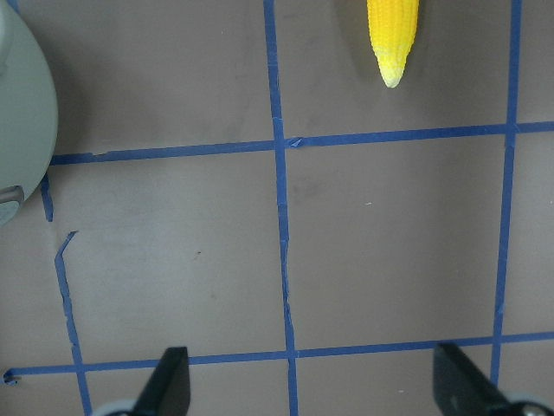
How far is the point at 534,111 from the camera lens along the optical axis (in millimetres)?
403

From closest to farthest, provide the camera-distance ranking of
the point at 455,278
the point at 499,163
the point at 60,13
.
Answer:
the point at 60,13 → the point at 499,163 → the point at 455,278

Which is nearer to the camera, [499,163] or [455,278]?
[499,163]

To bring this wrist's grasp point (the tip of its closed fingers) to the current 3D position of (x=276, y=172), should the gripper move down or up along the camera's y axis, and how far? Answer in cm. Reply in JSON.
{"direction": "up", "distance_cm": 9.5}

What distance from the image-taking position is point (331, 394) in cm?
47.2

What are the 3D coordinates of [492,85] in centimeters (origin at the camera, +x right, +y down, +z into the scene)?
(21.3, -12.3, 39.7)

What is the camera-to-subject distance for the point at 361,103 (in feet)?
1.309

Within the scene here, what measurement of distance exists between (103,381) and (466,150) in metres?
0.475

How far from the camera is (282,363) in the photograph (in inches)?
18.17

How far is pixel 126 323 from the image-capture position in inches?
17.62

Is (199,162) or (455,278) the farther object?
(455,278)

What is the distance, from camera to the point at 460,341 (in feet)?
1.508

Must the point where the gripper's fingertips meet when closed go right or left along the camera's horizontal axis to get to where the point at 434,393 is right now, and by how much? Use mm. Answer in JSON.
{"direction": "right", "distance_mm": 45}

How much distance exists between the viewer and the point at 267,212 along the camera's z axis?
42.2 cm

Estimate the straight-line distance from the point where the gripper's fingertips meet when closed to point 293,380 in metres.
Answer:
0.337

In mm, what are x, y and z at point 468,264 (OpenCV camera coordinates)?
(208, 60, 439)

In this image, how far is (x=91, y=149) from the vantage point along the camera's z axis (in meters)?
0.405

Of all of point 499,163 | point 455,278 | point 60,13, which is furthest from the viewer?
point 455,278

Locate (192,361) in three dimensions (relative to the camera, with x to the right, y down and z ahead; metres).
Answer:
(-0.098, 0.174, 0.459)

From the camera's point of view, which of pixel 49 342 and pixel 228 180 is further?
pixel 49 342

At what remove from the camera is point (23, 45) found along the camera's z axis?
1.159 feet

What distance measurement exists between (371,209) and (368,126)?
0.086 m

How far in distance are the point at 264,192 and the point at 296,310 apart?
0.452ft

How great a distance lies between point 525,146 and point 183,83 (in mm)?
351

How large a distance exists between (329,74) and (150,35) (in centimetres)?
17.5

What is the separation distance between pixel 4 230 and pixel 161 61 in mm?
243

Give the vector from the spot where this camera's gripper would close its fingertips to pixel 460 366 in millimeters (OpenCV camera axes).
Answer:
(45, -9, -35)
